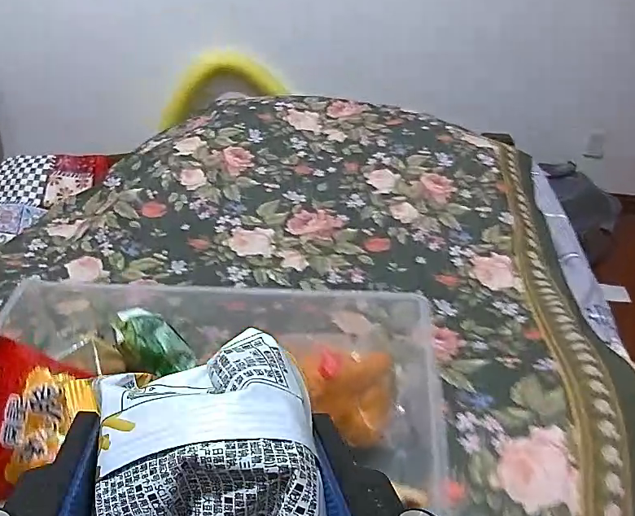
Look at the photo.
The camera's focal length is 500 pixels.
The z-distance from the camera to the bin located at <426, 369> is 24 centimetres.
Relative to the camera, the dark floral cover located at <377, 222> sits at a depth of 58 centimetres.
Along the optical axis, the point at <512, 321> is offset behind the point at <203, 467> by 33 centimetres.
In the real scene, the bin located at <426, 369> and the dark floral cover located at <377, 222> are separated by 35 centimetres, point to point.
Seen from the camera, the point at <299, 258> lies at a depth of 52 centimetres.
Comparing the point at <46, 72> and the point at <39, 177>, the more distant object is the point at <46, 72>.
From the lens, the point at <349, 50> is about 147 centimetres away.
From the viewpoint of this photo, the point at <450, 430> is 28 centimetres away.
